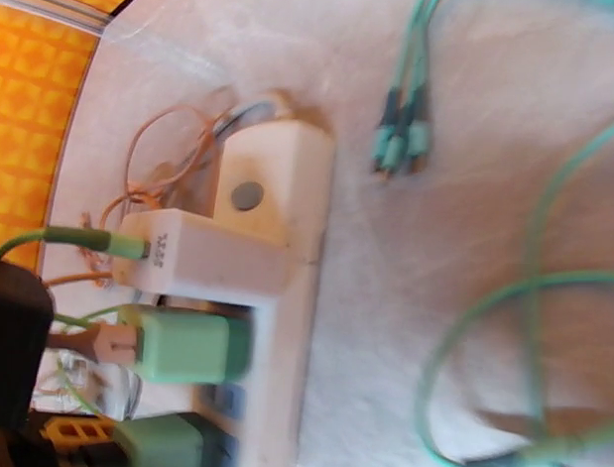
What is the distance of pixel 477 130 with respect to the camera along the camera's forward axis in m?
0.15

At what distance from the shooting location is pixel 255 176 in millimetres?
191

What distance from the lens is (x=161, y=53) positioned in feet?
1.19

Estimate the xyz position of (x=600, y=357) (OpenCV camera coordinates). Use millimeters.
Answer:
(99, 38, 107)

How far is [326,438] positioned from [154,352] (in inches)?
3.38

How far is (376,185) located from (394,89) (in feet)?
0.14

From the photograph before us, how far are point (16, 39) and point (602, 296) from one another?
75.7cm

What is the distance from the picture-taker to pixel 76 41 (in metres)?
0.57

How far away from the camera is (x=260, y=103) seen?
24.3cm

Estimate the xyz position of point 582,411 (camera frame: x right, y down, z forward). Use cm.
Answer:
(9.4, 5.7, 10.6)

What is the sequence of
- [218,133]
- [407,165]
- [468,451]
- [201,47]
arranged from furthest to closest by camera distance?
[201,47], [218,133], [407,165], [468,451]

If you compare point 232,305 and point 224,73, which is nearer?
point 232,305

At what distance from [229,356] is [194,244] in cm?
5.2

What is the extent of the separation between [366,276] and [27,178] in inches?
23.19

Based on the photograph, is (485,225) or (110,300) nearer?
(485,225)

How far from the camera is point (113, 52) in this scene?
47.9 cm

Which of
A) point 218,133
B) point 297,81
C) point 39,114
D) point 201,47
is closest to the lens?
point 297,81

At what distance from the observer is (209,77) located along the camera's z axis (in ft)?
0.95

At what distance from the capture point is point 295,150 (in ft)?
0.60

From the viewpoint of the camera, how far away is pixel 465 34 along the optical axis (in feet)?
0.53

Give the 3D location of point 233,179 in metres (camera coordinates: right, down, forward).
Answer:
(-0.035, -0.026, 0.199)

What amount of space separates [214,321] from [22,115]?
23.01 inches

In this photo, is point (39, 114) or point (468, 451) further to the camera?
point (39, 114)
